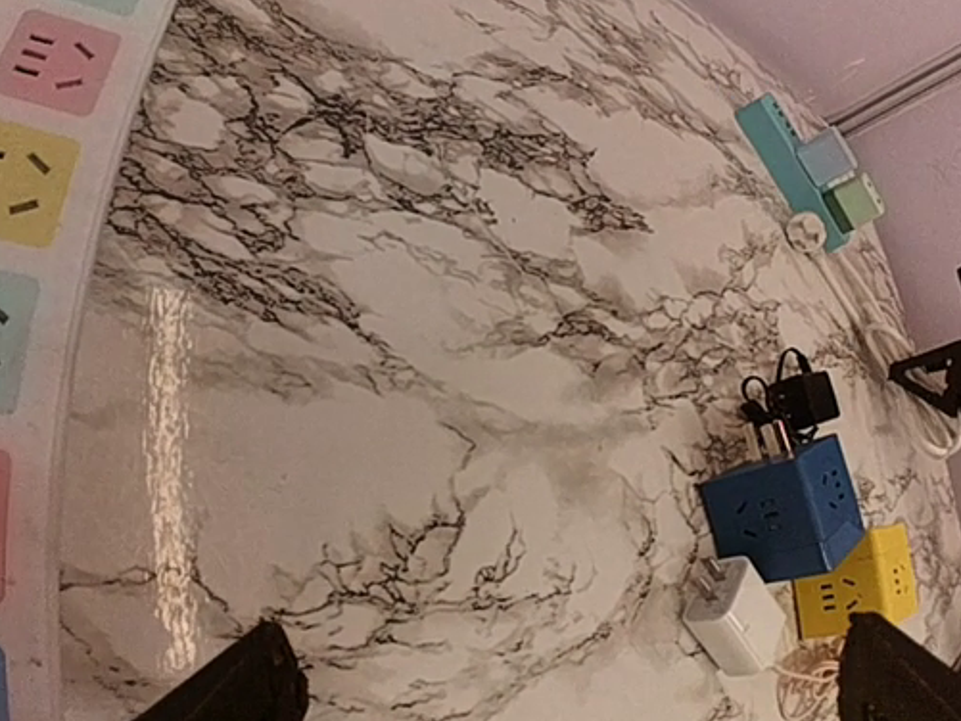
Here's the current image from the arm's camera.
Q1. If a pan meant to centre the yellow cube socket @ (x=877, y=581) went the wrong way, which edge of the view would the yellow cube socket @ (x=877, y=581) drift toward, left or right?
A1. Right

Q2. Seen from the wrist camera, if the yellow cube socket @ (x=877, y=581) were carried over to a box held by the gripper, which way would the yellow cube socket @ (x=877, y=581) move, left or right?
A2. Left

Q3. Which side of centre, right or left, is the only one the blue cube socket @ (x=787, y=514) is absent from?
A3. Left

